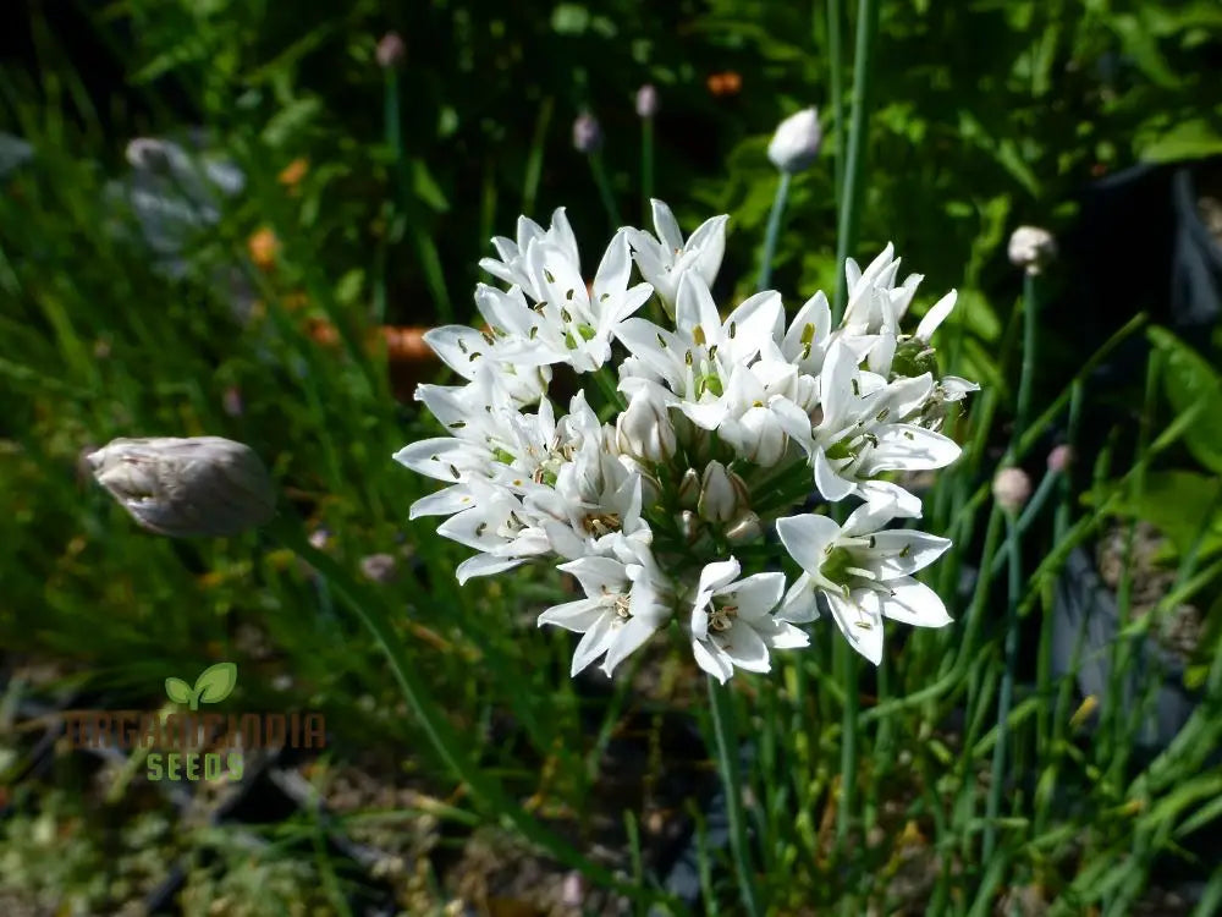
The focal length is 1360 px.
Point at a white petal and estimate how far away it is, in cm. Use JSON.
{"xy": [908, 450], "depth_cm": 11.6}
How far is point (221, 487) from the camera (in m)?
0.116
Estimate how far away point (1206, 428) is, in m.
0.168
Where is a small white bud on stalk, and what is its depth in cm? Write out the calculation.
Location: (187, 483)
Endpoints: (89, 464), (275, 500)
Size in the image = √((275 − 89)² + (500 − 464)²) = 189 px
Actual size ≈ 1.6 cm
Distance from the camera = focal length × actual size ÷ size in the image = 1360 × 1.6 ÷ 189 = 11.5 cm
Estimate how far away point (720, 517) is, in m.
0.115
